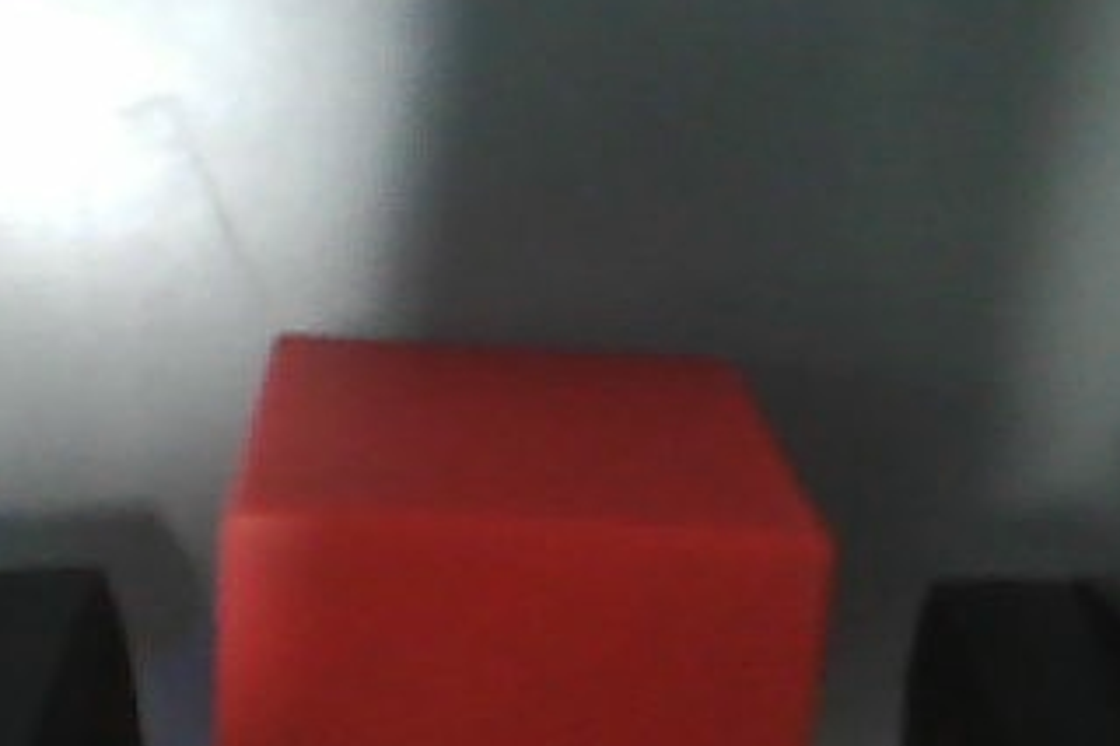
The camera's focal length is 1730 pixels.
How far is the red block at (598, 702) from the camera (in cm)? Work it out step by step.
Physical size ~ 3.2 cm
Endpoints: (219, 691), (814, 709)
Size in pixels = sqrt((814 - 219)**2 + (709 - 691)**2) = 595 px
Distance from the camera = focal length * physical size / size in pixels = 1730 * 3.2 / 595 = 9.3 cm
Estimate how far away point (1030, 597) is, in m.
0.110
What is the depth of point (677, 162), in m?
0.125
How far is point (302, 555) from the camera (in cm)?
9.2
